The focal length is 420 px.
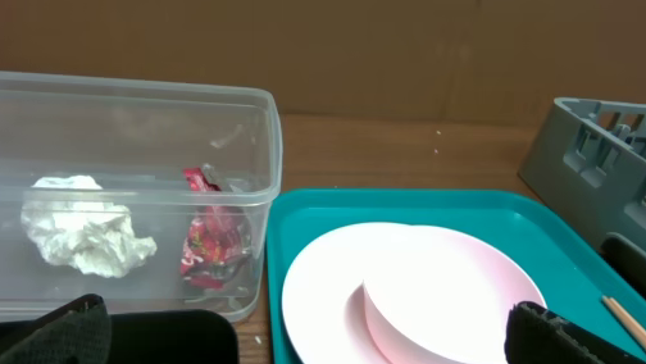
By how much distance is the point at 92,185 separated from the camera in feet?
1.116

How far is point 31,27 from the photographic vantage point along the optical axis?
512 millimetres

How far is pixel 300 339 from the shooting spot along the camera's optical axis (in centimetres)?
26.4

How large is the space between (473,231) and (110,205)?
331mm

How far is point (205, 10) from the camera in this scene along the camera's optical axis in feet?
1.737

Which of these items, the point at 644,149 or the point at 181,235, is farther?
the point at 644,149

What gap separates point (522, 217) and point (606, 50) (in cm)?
37.2

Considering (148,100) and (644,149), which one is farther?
(644,149)

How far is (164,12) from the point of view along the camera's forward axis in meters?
0.524

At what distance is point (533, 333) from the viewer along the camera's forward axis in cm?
8.7

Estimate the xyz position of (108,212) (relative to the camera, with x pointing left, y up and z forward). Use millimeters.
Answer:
(126, -18, 240)

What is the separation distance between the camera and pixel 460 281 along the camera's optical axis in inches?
12.52

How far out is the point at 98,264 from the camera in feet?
0.949

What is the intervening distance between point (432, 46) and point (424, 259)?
378 millimetres

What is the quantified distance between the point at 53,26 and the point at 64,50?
3.2 centimetres

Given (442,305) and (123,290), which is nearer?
(123,290)

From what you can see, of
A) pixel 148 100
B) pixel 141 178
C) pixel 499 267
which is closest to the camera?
pixel 499 267

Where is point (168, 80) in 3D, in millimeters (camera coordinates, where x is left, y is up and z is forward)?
(216, 143, 572)

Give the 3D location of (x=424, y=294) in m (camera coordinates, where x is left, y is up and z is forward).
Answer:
(-0.077, -0.084, 0.318)

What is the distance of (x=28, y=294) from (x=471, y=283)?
0.305 m

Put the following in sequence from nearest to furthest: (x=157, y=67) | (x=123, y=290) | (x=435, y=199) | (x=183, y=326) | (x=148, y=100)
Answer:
(x=183, y=326)
(x=123, y=290)
(x=148, y=100)
(x=435, y=199)
(x=157, y=67)

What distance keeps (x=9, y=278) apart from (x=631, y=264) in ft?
1.616

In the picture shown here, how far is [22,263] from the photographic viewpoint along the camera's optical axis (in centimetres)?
25.7
